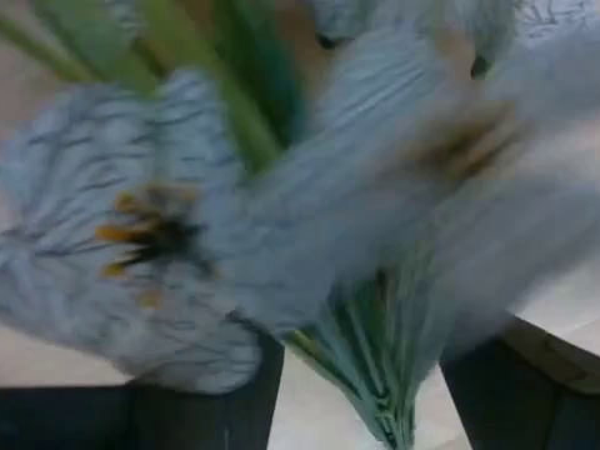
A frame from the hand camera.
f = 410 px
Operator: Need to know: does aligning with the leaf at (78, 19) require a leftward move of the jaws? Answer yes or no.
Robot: yes
